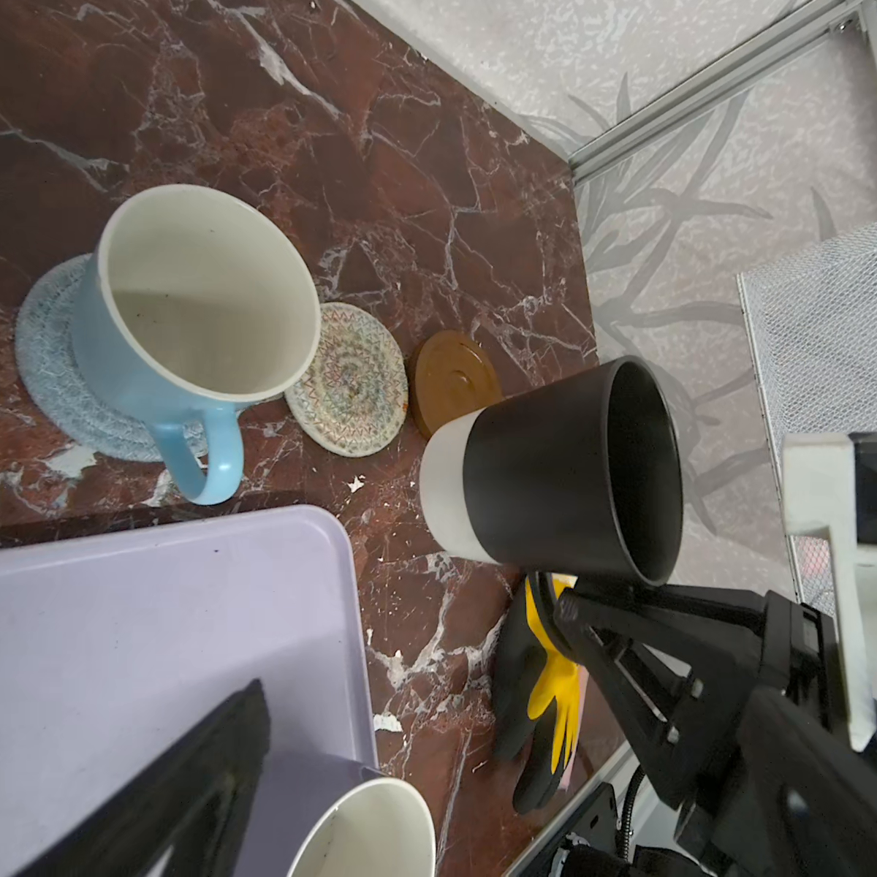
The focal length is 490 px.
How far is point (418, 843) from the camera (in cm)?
25.8
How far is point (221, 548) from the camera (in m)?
0.281
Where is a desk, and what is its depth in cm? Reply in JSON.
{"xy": [260, 114], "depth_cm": 34.6}
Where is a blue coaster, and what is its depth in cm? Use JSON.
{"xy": [56, 363], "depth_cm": 23.6}
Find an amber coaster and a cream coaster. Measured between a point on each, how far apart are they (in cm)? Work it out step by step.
Amber coaster: pixel (455, 372), depth: about 44.5 cm
Cream coaster: pixel (348, 389), depth: about 35.8 cm
Offset in the image plane: about 7.3 cm
Depth offset = 44.5 - 35.8 = 8.7 cm
Total distance = sqrt(offset in the image plane^2 + depth offset^2) = sqrt(7.3^2 + 8.7^2) = 11.4 cm
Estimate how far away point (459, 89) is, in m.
0.530
